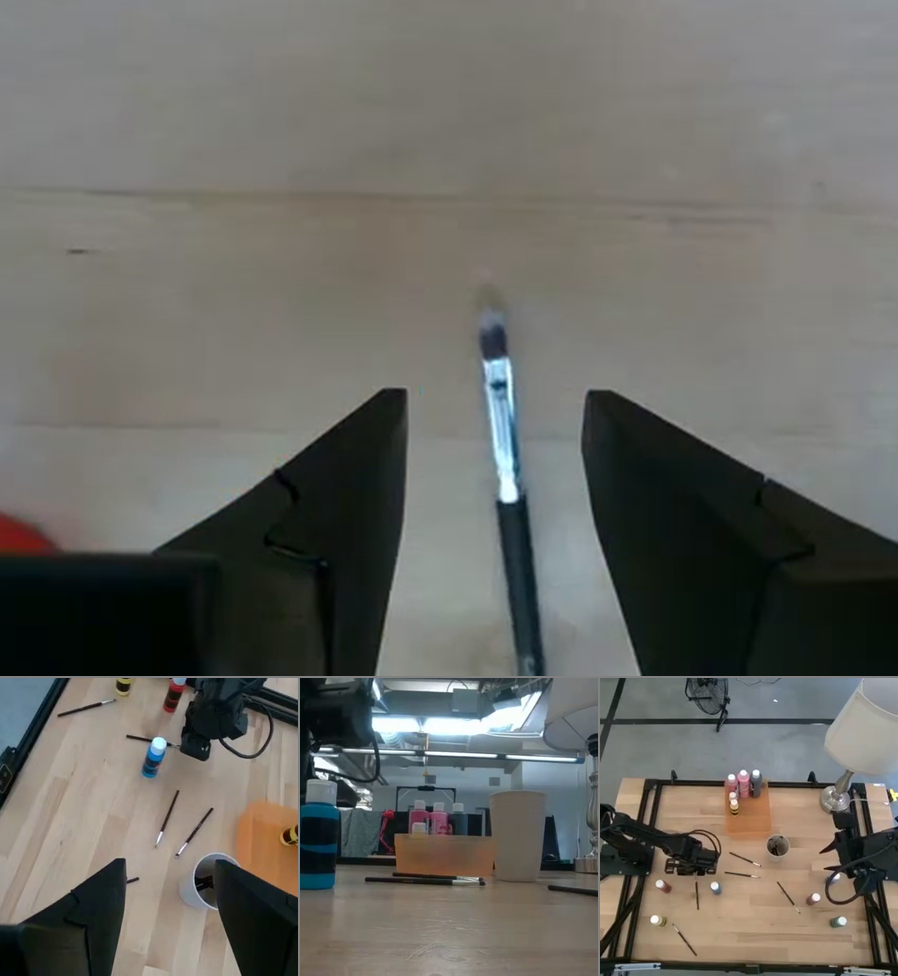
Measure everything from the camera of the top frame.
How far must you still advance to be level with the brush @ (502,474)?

The brush @ (502,474): 0.7 inches.

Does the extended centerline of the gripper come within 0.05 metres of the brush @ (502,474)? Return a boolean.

True

